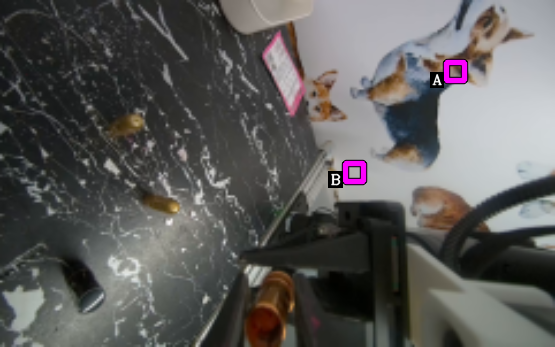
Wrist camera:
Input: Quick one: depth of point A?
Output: 449 millimeters
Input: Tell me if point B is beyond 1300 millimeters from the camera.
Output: No
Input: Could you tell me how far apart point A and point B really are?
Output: 359 millimeters
